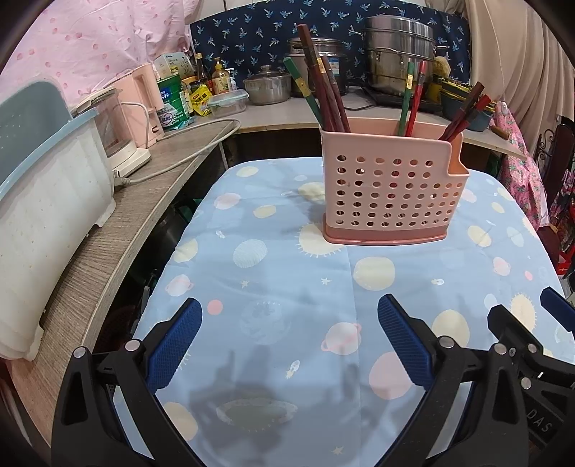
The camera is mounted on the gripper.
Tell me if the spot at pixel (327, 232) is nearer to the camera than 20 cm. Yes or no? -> no
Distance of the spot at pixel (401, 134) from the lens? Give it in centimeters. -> 21.7 cm
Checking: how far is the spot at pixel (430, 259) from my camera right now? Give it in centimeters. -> 24.2 cm
